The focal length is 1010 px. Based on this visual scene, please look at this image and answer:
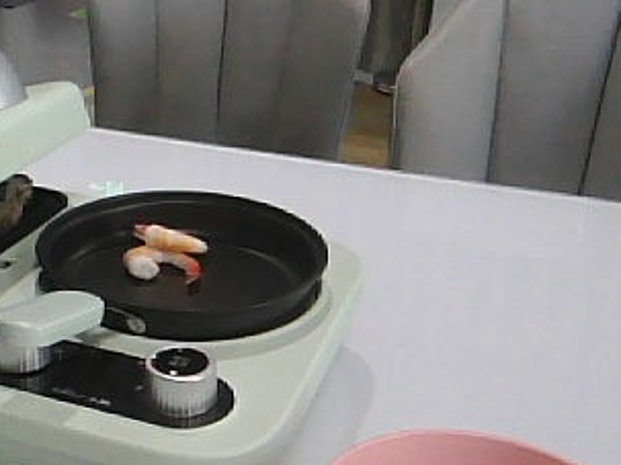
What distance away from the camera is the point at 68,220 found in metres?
0.583

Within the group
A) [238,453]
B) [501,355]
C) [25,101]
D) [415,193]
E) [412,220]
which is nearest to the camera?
[238,453]

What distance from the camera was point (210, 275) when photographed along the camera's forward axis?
0.579 m

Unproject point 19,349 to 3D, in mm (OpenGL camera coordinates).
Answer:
(-133, -53, -448)

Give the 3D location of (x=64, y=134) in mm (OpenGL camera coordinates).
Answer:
(-149, 60, -603)

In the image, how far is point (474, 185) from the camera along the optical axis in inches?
36.42

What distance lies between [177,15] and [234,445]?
147.6 cm

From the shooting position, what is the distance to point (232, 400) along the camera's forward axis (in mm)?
451

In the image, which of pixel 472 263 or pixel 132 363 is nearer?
pixel 132 363

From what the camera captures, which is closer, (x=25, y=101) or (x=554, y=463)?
(x=554, y=463)

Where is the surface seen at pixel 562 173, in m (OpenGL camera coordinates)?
(0.319, 0.074, -1.361)

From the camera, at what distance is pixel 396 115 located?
1312 mm

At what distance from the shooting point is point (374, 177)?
36.49 inches

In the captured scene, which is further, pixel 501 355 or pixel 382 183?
pixel 382 183

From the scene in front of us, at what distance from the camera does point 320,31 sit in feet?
5.739

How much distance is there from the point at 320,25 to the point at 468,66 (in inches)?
19.02

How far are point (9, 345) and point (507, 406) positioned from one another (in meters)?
0.288

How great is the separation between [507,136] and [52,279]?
0.929 metres

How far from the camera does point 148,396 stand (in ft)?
1.454

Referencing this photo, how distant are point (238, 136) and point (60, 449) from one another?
1484mm

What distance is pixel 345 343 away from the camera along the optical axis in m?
0.638

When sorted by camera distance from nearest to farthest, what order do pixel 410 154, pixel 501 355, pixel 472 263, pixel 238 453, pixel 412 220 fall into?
pixel 238 453 → pixel 501 355 → pixel 472 263 → pixel 412 220 → pixel 410 154

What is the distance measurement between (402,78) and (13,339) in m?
0.948
